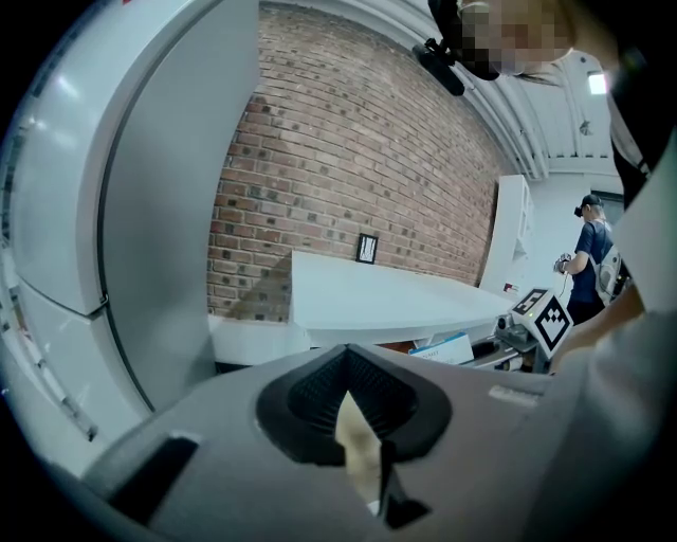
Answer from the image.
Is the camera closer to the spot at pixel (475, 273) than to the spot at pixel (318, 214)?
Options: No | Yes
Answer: No
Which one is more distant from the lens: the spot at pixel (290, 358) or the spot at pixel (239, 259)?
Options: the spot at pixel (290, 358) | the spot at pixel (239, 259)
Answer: the spot at pixel (239, 259)
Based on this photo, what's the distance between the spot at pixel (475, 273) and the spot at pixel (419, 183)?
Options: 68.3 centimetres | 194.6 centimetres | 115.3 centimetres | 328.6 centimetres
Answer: 115.3 centimetres
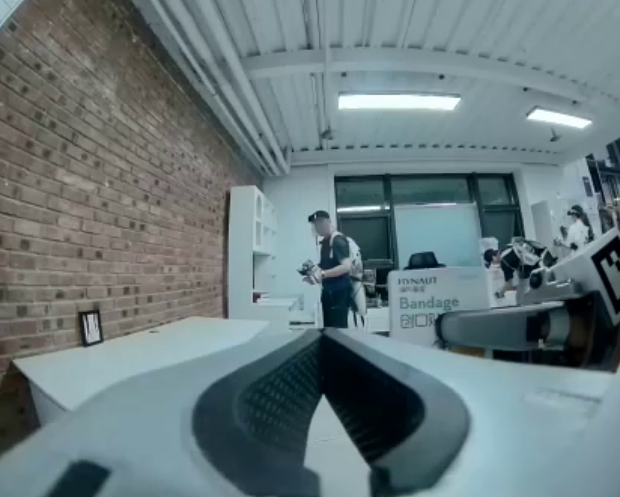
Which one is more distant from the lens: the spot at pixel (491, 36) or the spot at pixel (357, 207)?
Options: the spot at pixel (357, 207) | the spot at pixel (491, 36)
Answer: the spot at pixel (357, 207)
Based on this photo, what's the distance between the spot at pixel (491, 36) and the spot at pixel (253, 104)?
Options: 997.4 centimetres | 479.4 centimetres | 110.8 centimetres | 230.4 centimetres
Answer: 230.4 centimetres
